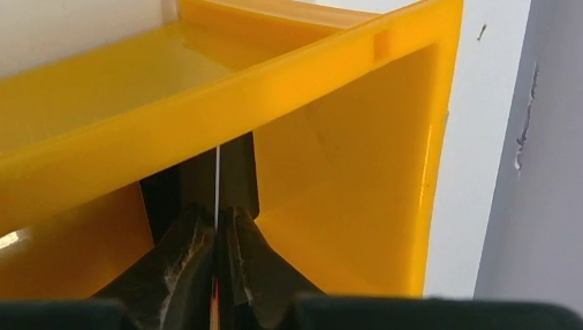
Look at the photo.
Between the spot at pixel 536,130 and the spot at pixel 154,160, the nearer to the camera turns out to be the spot at pixel 154,160.
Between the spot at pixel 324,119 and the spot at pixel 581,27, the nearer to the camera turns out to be the spot at pixel 324,119.
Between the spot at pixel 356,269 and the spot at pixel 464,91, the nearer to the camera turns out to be the spot at pixel 356,269.
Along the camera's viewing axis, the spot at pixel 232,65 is 13 centimeters out.
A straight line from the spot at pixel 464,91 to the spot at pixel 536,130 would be 14 centimeters long.
